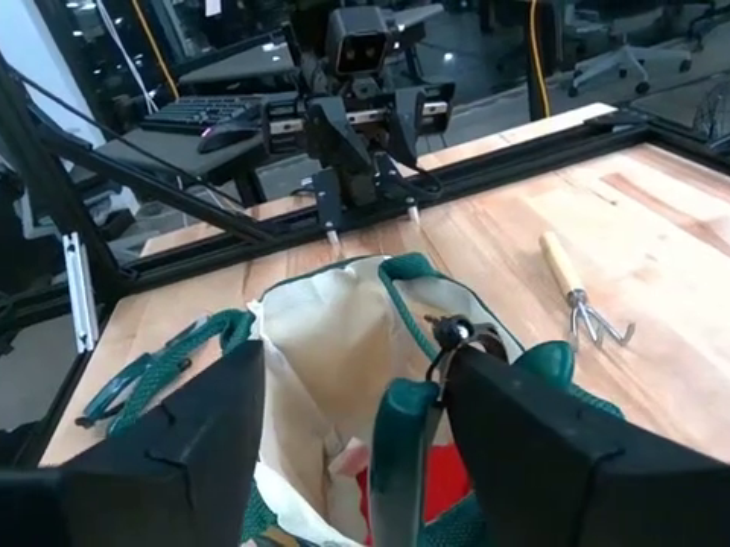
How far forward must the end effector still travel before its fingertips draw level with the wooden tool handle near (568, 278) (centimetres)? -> 30.3 cm
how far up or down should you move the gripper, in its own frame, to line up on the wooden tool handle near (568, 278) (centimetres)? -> down 9.7 cm
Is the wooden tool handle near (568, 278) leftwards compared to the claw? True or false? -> false
